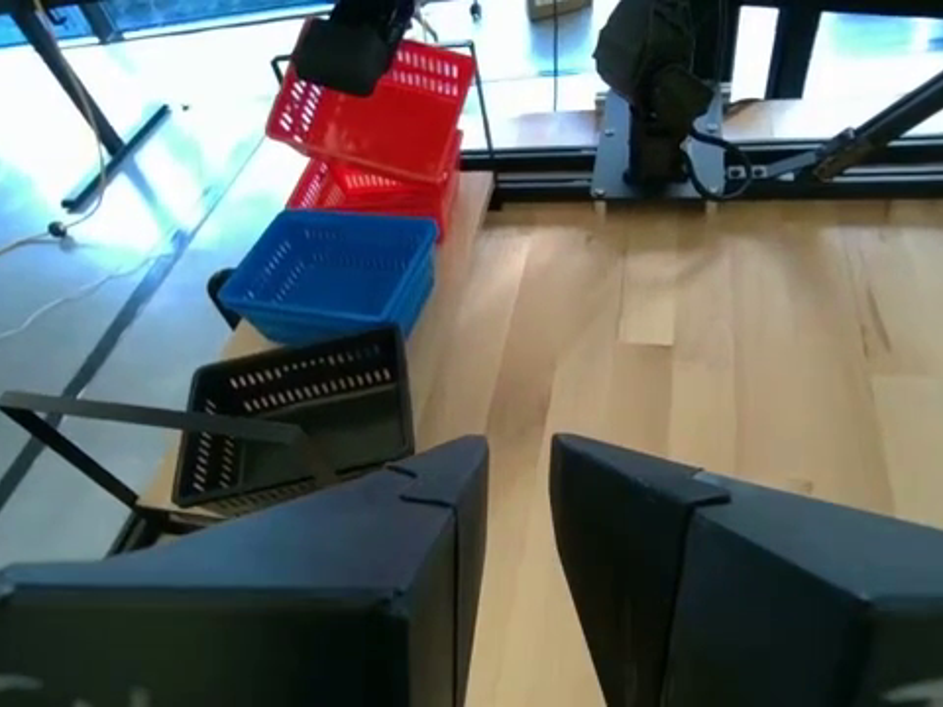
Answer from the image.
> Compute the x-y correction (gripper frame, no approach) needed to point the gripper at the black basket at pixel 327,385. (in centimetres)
Go 11.5 centimetres to the left and 13.7 centimetres down.
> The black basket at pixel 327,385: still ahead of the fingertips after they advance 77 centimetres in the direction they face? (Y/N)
N
